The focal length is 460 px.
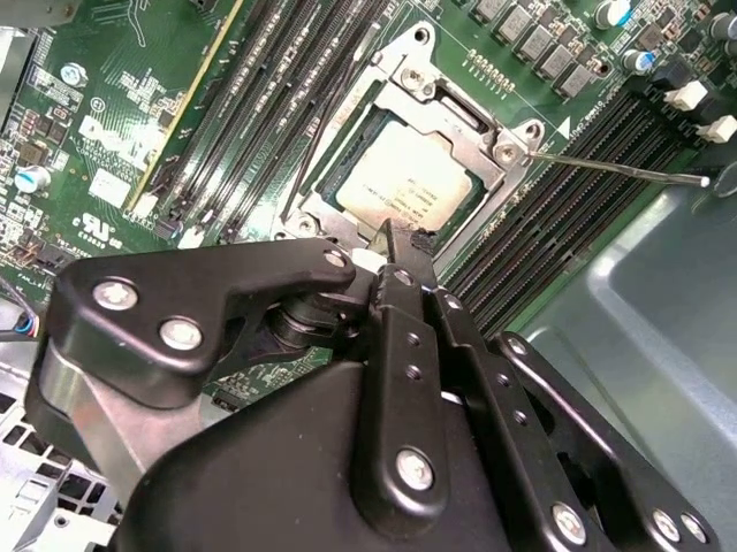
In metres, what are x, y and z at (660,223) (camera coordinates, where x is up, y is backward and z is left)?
(0.021, -0.190, -0.124)

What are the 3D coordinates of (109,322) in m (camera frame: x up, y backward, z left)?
(-0.007, -0.064, 0.037)

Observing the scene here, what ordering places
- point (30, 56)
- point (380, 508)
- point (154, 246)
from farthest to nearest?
point (154, 246) → point (30, 56) → point (380, 508)

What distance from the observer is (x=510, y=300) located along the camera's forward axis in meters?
0.210

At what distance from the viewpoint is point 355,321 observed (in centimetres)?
11.7

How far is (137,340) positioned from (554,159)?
5.91 inches

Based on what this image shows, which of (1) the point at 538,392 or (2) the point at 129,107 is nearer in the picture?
(1) the point at 538,392

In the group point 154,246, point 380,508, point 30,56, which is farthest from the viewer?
point 154,246

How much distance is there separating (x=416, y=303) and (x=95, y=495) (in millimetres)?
205

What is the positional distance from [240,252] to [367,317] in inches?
1.40

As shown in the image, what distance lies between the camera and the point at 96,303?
0.217 feet

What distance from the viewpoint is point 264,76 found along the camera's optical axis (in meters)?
0.162

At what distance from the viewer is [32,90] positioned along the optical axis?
16.2 centimetres

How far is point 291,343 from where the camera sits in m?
0.114

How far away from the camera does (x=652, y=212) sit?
0.634 feet

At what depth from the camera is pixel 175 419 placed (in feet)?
0.222

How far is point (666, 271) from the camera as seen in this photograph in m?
0.176

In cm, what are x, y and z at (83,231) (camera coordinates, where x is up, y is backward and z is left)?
(1.8, -18.8, 11.8)

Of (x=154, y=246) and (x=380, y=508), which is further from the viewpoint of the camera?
(x=154, y=246)

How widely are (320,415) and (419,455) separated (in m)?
0.018

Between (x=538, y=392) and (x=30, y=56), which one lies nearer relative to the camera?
(x=538, y=392)

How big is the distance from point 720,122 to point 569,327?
93 millimetres

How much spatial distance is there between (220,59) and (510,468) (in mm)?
138
